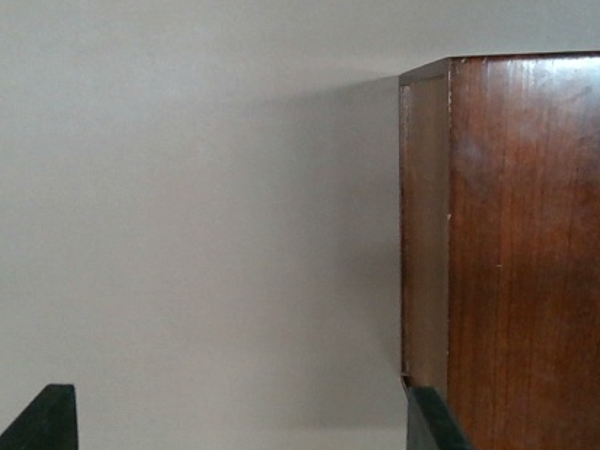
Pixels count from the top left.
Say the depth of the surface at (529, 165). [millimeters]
About 408 millimeters.
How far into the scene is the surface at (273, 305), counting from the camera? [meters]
About 0.651 meters.
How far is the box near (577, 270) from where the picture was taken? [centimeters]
About 42.2 centimeters.
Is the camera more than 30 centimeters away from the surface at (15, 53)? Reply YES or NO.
YES.
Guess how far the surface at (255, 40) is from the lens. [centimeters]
About 59.3 centimeters.
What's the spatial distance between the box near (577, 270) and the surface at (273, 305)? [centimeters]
About 33.3 centimeters.
